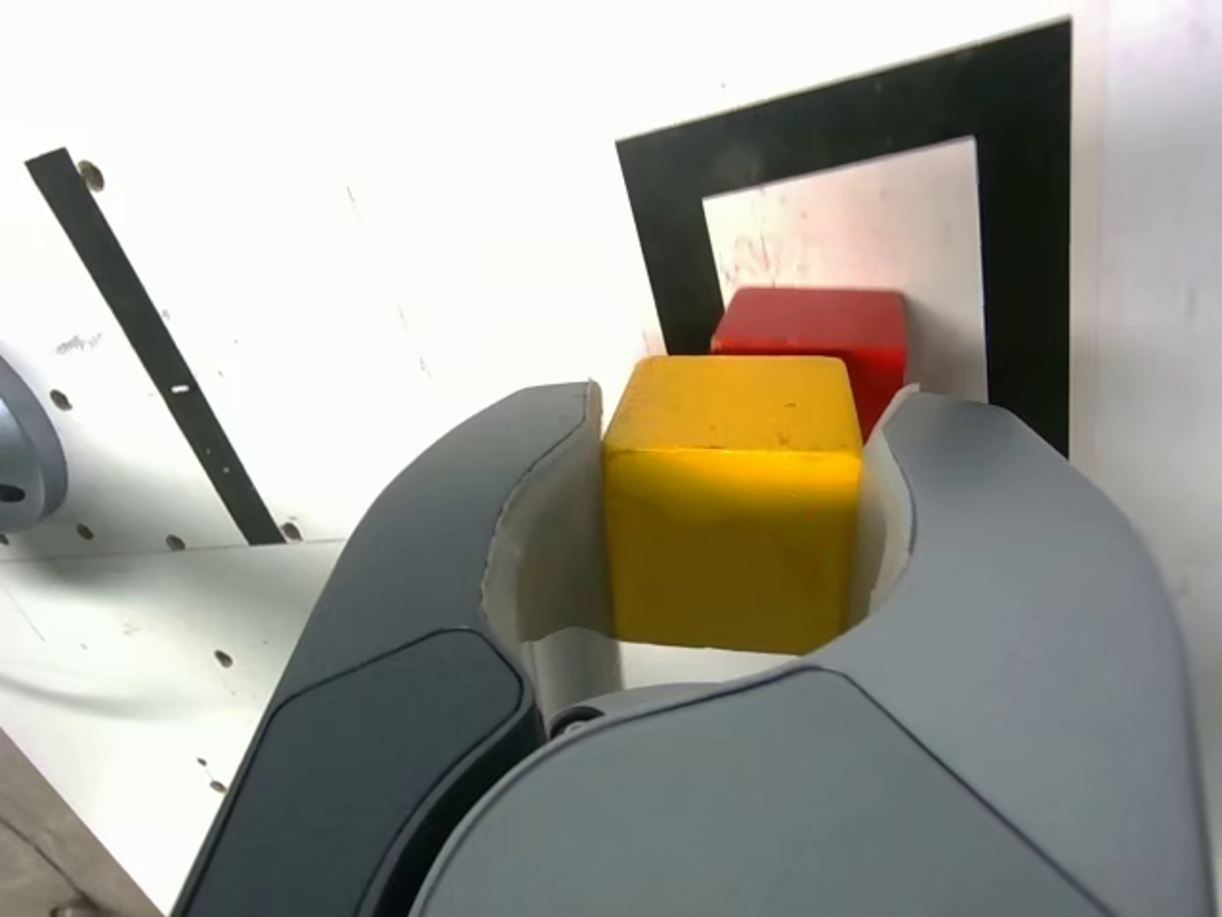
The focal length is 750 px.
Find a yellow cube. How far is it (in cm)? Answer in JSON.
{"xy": [730, 503], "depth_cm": 11.2}
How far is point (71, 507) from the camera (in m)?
0.320
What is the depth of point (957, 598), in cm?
6.8
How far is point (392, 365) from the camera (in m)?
0.235
